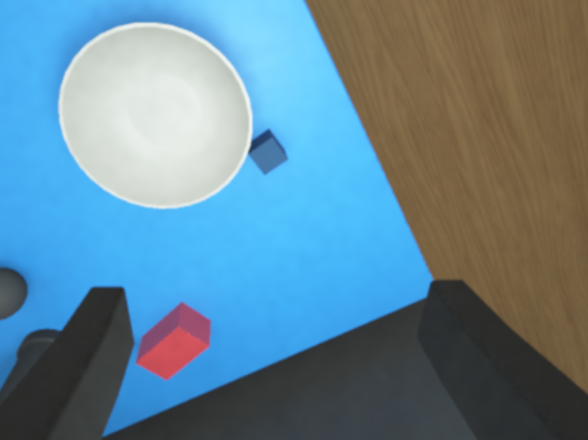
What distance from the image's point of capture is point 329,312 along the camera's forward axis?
0.599m

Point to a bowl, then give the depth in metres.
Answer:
(155, 115), 0.399 metres

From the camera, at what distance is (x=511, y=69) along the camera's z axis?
4.357ft

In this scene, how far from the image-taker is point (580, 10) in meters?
1.262

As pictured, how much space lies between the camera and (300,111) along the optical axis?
0.428 meters

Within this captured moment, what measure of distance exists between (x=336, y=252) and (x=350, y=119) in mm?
186

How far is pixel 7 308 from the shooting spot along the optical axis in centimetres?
43.8

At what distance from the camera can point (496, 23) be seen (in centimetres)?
124.0

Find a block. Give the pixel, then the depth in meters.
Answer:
(267, 152), 0.413 meters

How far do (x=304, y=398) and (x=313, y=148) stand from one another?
0.437m

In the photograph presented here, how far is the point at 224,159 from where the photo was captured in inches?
16.10

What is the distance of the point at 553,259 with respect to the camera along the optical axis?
5.944 ft

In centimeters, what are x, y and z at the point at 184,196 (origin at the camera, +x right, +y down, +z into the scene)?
(-12.2, -2.6, 41.0)

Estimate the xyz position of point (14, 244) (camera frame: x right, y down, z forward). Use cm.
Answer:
(-36.2, 3.1, 45.7)

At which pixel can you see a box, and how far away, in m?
(174, 341), 0.518 m
